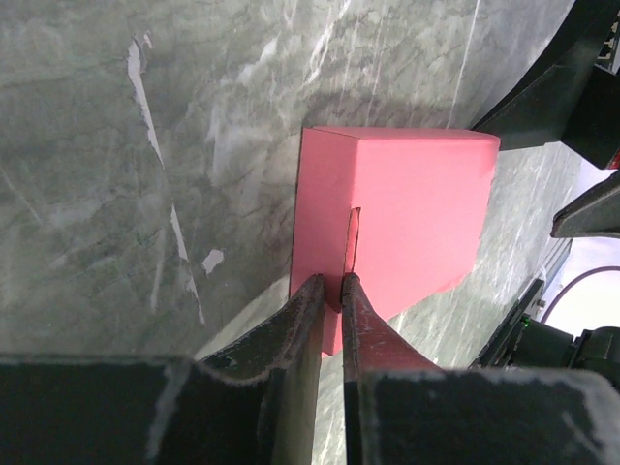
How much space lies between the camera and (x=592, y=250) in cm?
65.6

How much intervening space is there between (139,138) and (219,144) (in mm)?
23

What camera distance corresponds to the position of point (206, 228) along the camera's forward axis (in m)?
0.13

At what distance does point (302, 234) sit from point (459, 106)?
13.5 centimetres

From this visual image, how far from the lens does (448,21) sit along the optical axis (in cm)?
19.5

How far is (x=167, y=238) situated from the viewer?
0.12 meters

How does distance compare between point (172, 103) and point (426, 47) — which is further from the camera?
point (426, 47)

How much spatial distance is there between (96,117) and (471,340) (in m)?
0.37

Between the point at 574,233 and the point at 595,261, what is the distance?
1.945 ft

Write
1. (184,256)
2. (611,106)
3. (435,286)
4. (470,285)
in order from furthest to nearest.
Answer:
1. (470,285)
2. (611,106)
3. (435,286)
4. (184,256)

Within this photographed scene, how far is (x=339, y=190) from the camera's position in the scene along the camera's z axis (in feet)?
0.45

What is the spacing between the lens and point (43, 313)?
103 millimetres

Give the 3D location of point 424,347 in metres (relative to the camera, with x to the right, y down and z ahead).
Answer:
(0.084, 0.083, 0.295)

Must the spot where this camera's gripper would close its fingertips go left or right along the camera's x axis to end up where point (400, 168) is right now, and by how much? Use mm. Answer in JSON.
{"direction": "right", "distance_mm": 25}

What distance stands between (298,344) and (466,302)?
28.7 centimetres

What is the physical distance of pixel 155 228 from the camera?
0.12 metres

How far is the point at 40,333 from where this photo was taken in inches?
4.08

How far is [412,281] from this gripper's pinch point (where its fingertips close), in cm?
5.0

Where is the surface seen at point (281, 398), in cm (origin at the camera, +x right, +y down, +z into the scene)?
(-0.4, 2.4, 6.2)

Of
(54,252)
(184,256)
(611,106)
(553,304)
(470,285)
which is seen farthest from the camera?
(553,304)

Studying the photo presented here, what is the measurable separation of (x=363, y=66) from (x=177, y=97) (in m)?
0.08

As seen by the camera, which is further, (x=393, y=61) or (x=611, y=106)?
(x=611, y=106)

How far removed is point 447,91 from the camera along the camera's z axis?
213mm

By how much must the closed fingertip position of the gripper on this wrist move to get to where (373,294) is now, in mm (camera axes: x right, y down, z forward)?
(17, 6, 13)

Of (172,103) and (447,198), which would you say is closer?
(172,103)

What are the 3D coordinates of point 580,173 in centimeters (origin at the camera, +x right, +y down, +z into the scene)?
(41.7, -9.0, 60.4)

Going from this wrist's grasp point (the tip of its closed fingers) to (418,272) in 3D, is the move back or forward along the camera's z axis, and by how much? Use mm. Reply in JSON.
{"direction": "forward", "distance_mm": 36}
